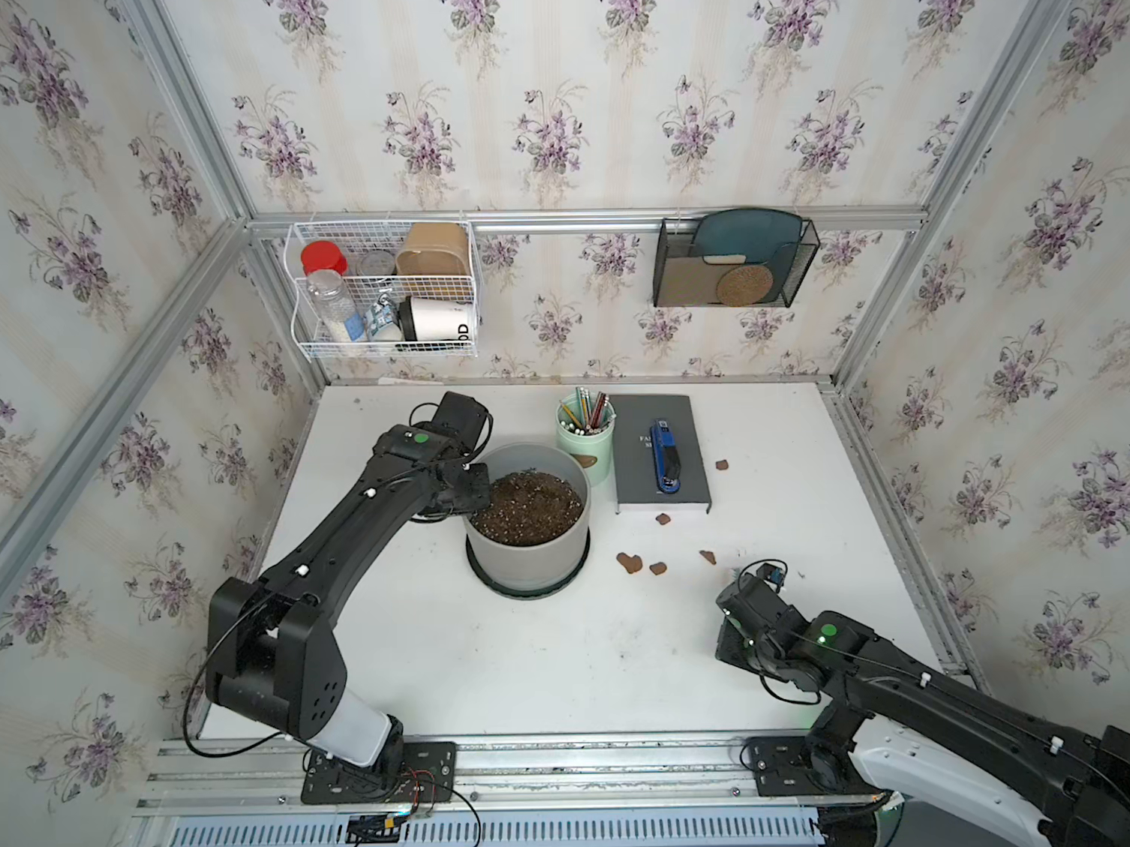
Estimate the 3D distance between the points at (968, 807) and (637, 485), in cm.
60.4
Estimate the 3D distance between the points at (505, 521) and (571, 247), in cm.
52.9
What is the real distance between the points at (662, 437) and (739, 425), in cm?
21.0
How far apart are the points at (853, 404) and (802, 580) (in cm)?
51.1
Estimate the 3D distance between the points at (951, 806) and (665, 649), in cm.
38.4
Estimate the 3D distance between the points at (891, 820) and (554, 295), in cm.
99.0
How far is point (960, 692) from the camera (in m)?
0.51
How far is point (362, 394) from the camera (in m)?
1.22
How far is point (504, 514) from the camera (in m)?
0.89
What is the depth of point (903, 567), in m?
0.96
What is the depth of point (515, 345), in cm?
120.8
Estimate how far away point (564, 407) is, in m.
0.99
